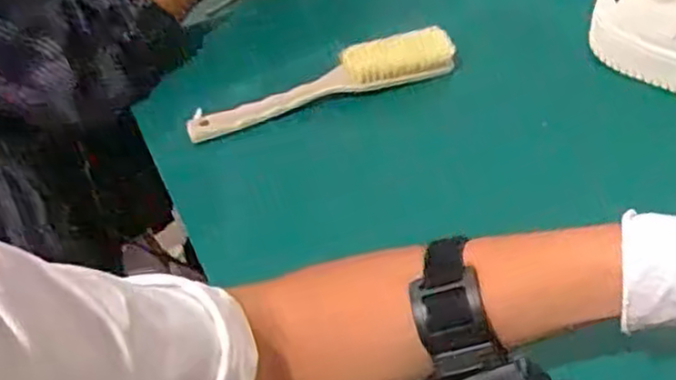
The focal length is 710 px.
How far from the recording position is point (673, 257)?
301 millimetres

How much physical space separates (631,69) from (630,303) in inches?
12.52

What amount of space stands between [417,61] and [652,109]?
20.2 cm

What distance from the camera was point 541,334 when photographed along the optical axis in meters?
0.338

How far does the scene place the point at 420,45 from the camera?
59.0cm

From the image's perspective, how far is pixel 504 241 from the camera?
35.0 cm

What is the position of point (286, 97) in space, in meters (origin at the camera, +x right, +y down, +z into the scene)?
(-0.041, -0.076, 0.603)

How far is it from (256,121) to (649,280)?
0.383 m

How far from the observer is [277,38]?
0.747 meters

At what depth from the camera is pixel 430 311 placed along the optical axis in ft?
1.151

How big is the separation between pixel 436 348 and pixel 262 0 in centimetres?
47.4

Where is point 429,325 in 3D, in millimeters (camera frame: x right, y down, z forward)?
(46, 68, 353)

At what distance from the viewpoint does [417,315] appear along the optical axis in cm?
35.5

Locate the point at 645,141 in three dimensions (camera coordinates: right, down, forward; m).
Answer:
(0.264, -0.043, 0.588)

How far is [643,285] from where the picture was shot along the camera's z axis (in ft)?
0.992

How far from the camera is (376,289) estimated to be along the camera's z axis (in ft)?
1.288

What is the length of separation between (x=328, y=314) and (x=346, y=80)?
0.831 feet
